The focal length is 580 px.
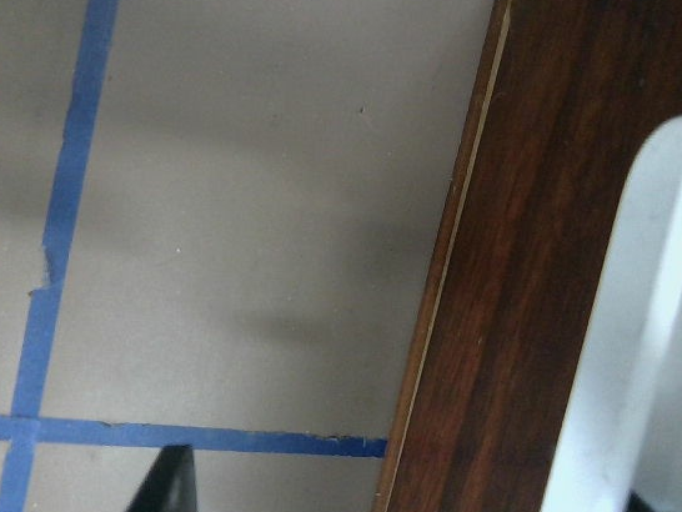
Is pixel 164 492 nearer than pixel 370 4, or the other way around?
pixel 164 492

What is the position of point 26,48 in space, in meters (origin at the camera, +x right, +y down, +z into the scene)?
(-0.110, -0.073, 0.197)

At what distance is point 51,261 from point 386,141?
0.478 feet

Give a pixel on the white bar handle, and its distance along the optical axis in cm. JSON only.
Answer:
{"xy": [636, 354], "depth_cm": 13.0}

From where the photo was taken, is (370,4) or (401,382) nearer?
(370,4)

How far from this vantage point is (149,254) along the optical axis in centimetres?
22.6

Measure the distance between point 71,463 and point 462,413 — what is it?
6.17 inches

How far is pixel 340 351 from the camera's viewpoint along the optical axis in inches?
10.49

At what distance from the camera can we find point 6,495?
220 millimetres

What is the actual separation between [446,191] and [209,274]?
11.7cm

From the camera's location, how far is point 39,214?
0.208 m

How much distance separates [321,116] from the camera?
0.244 metres

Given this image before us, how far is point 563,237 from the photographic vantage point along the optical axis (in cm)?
20.5

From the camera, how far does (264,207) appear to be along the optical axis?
241mm

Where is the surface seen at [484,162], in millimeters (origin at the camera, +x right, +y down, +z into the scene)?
(62, -41, 252)

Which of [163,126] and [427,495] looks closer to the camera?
[163,126]

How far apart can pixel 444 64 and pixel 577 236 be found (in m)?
0.108

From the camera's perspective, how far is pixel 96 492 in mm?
234
